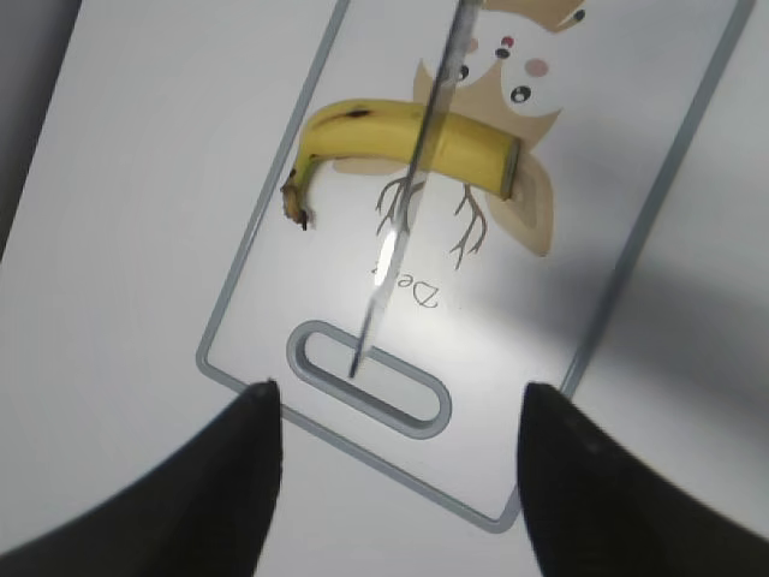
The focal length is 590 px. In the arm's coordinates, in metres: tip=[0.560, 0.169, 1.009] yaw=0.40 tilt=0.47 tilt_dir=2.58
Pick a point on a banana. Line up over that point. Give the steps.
Banana: pixel (476, 153)
Going straight down, the gripper lands at: (502, 333)
Gap right in the image ≈ -0.011 m
Gap up in the image ≈ 0.099 m
Image right, in the arm's axes = (cos(yaw), sin(yaw)) = (cos(0.40), sin(0.40)) = (0.921, 0.389)
Image up, in the arm's axes = (-sin(yaw), cos(yaw)) = (-0.389, 0.921)
Move = gap right × image right + gap up × image up = -0.011 × (0.921, 0.389) + 0.099 × (-0.389, 0.921) = (-0.049, 0.087) m
New position = tip + move = (0.560, 0.169) + (-0.049, 0.087) = (0.511, 0.256) m
Distance to move = √((-0.049)² + 0.087²) = 0.100 m
Lined up before moving (within 0.02 m)? 0.100 ≥ 0.02, so no
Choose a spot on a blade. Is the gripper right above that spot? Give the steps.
Blade: pixel (458, 42)
Going straight down, the gripper lands at: (502, 333)
Gap right in the image ≈ -0.026 m
Gap up in the image ≈ 0.170 m
Image right, in the arm's axes = (cos(yaw), sin(yaw)) = (cos(0.40), sin(0.40)) = (0.921, 0.389)
Image up, in the arm's axes = (-sin(yaw), cos(yaw)) = (-0.389, 0.921)
Move = gap right × image right + gap up × image up = -0.026 × (0.921, 0.389) + 0.170 × (-0.389, 0.921) = (-0.090, 0.146) m
New position = tip + move = (0.560, 0.169) + (-0.090, 0.146) = (0.470, 0.315) m
Distance to move = √((-0.090)² + 0.146²) = 0.172 m
Lined up (within 0.02 m)? 0.172 ≥ 0.02, so no
